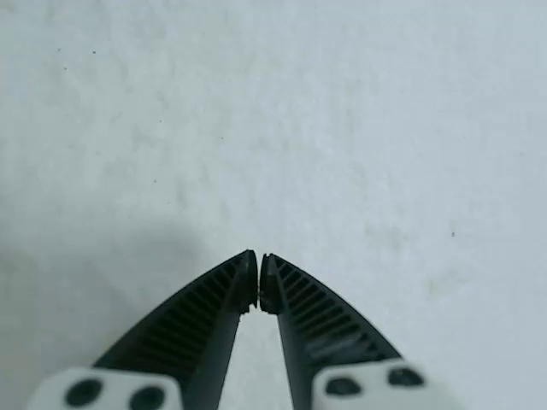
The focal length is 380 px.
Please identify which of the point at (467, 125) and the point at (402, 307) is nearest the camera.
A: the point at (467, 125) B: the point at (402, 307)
B
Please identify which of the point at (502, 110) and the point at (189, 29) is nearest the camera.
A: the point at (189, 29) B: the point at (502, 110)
A
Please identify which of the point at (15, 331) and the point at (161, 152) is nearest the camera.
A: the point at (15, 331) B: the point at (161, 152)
A
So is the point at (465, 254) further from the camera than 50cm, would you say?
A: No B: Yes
A
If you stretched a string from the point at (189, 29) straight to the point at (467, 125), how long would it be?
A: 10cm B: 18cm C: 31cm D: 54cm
B
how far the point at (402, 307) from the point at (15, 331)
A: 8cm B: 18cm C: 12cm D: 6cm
B
